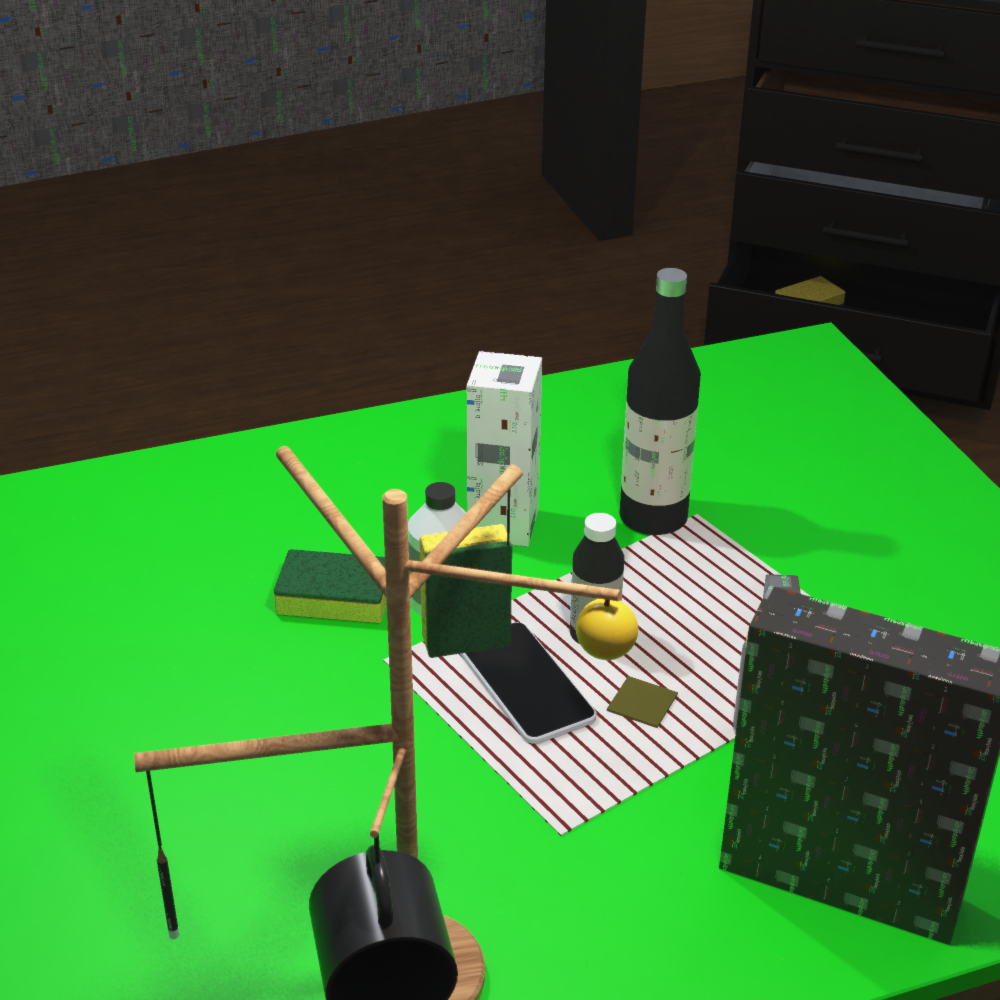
| camera range gap the tile at (642,701) over the pen at (167,894) | 0.4 metres. |
| depth of the surface at (239,117) | 4.1 metres. |
| measured depth of the box at (862,761) | 1.3 metres. |
| depth at the ball at (607,629) | 1.1 metres. |
| camera depth of the surface at (293,565) | 1.8 metres. |
| the pen at (167,894) ↔ the tile at (642,701) distance | 0.5 metres. |
